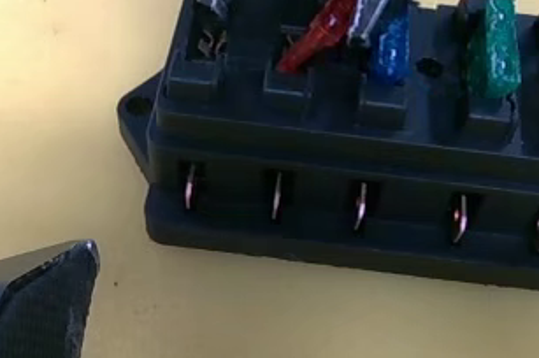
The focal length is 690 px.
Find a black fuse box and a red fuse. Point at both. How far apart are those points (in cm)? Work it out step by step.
Black fuse box: at (322, 165), depth ≈ 12.3 cm
Red fuse: at (329, 27), depth ≈ 12.0 cm
Difference across the image ≈ 2.4 cm
Depth difference = 12.3 - 12.0 = 0.3 cm
Straight-line distance = √(difference across the image² + depth difference²) = √(2.4² + 0.3²) = 2.4 cm
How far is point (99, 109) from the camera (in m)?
0.15
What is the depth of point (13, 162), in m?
0.14
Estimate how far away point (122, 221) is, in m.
0.14
